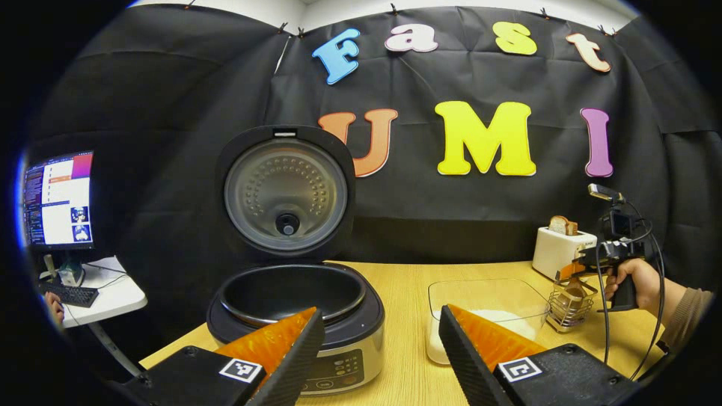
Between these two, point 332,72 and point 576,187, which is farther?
point 332,72

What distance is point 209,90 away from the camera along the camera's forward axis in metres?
0.725

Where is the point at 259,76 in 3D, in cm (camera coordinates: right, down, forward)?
(-49.9, -67.6, 90.1)

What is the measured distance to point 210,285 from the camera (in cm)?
75.1

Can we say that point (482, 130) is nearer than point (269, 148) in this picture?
No

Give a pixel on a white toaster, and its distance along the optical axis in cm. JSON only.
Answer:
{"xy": [562, 250], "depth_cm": 44.2}

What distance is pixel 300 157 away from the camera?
1.080 feet

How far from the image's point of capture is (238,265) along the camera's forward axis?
85.0 centimetres

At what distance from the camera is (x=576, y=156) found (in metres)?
0.503

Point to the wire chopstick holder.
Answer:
(569, 306)

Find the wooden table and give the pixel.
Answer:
(403, 396)

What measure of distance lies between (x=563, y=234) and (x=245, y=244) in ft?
2.424

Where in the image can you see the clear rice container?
(485,310)

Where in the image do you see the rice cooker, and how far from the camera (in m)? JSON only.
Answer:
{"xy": [358, 347], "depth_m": 0.179}

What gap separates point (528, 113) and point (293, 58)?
1.078m

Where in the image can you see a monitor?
(57,202)

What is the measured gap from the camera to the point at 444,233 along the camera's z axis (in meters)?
0.725

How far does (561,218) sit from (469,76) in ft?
2.004

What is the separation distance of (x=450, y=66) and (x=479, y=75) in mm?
114

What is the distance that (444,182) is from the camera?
0.719 m

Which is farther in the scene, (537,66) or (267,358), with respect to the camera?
(537,66)

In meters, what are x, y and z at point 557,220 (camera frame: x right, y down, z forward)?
(0.555, 0.050, 0.501)

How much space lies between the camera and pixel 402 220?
76.6cm
